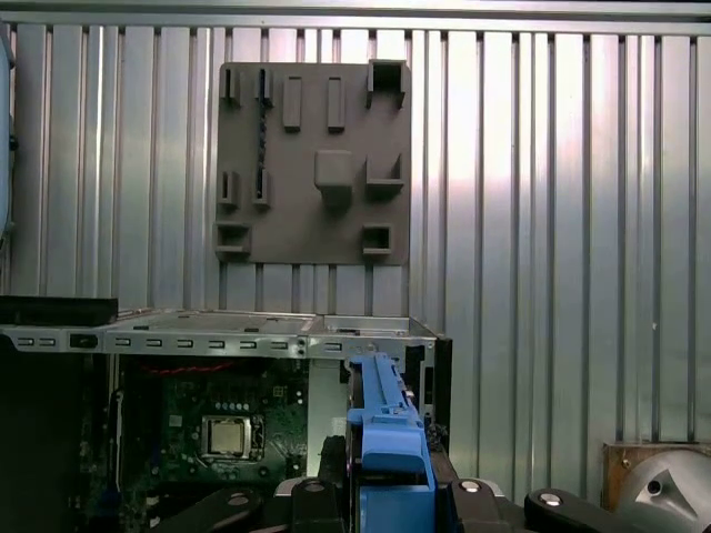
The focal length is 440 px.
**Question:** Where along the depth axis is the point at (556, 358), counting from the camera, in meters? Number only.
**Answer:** 0.48

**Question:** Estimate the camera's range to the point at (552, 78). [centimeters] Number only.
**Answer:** 48

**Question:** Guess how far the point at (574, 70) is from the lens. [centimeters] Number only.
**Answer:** 48

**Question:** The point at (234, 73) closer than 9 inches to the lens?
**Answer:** No

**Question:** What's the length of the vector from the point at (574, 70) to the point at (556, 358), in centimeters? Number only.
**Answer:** 32

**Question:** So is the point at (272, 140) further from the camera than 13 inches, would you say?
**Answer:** Yes

